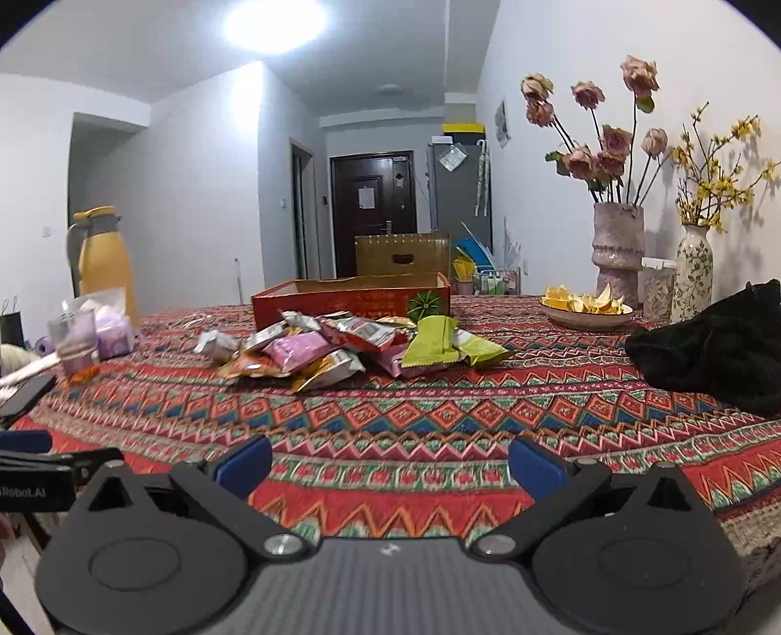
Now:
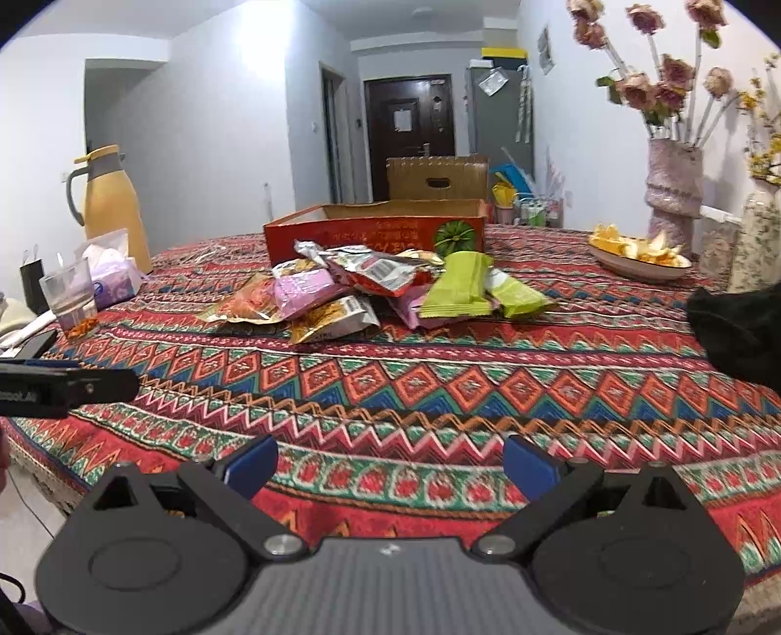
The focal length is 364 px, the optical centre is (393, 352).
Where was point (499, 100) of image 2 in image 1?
[458, 175]
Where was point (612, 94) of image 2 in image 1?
[560, 167]
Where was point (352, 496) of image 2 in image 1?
[366, 487]
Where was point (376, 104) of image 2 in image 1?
[341, 181]
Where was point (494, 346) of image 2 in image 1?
[463, 386]
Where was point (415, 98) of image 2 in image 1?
[378, 176]
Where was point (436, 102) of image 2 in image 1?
[398, 179]
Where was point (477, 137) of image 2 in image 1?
[438, 213]
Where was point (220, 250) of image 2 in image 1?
[206, 318]
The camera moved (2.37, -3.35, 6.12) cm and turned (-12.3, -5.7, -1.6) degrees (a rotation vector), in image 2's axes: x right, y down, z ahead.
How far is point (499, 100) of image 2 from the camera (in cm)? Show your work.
In image 1: (458, 175)
Lens distortion: too large to triangulate
Estimated depth ≈ 236.8 cm
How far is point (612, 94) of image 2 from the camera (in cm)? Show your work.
In image 1: (560, 167)
Lens distortion: too large to triangulate
Estimated depth ≈ 46.4 cm
